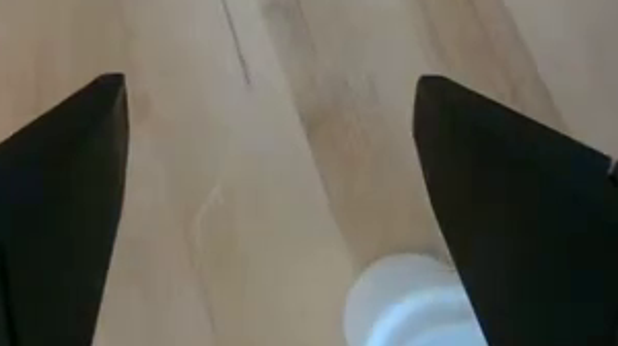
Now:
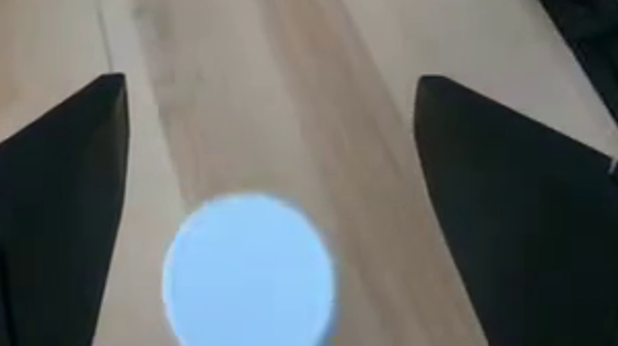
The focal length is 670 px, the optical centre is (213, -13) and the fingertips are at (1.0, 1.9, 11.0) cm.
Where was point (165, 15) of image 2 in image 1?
[299, 11]
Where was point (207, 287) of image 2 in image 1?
out of view
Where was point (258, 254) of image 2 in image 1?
out of view
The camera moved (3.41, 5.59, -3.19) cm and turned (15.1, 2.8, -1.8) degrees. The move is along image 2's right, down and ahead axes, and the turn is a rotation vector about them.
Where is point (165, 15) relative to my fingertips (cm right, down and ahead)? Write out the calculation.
In image 1: (299, 11)
Lens distortion: small
With the camera's turn undone = (299, 11) rotated by (-15.1, -2.8, 1.8) degrees = (265, 196)
Disparity in y = 196 - 15 = 181 px
Pixels from centre = 196 - (-13) = 209 px
Depth = (focal length · move down - pixels from centre · move ahead) / disparity = (670 · 5.59 - 209 · (-3.19)) / 181 = (3745.3 - (-666.71)) / 181 = 4412.01 / 181 = 24.4 cm
Right of the camera = (x - centre x) · depth / focal length = (165 - 213) · 24.4 / 670 = -1.7 cm
Down from the camera = (y - centre y) · depth / focal length = (15 - (-13)) · 24.4 / 670 = 1.0 cm
Offset = (right, down, depth) - fingertips = (-1.7, 1.0, 24.4) - (1.0, 1.9, 11.0) = (-2.7, -0.9, 13.4) cm
Would the fingertips close on that exact spot? no
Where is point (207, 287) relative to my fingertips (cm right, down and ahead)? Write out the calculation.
In image 1: out of view, so can't triangulate
Depth ≈ 13.7 cm
Right of the camera = (x - centre x) · depth / focal length = (207 - 213) · 13.7 / 670 = -0.1 cm
Down from the camera = (y - centre y) · depth / focal length = (287 - (-13)) · 13.7 / 670 = 6.1 cm
Offset = (right, down, depth) - fingertips = (-0.1, 6.1, 13.7) - (1.0, 1.9, 11.0) = (-1.1, 4.2, 2.7) cm
Would the fingertips close on that exact spot? no
